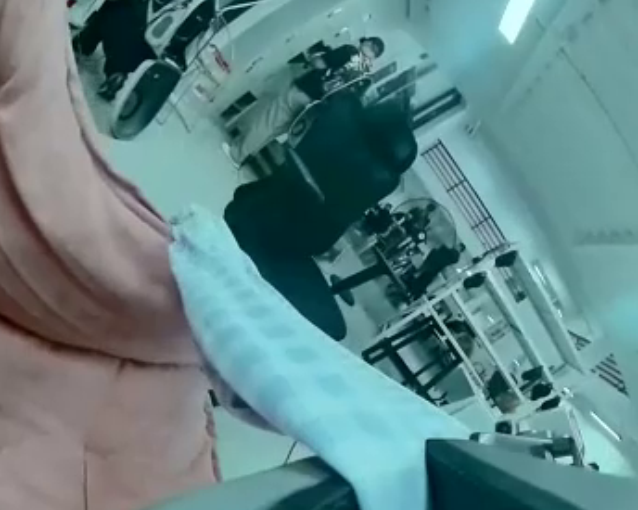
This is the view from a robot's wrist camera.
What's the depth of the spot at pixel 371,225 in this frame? 147.1 inches
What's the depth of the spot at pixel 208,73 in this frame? 91.2 inches
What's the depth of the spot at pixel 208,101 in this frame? 103.7 inches
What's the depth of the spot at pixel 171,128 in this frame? 80.2 inches
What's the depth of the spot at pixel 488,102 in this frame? 111.5 inches
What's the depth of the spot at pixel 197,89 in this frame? 95.3 inches
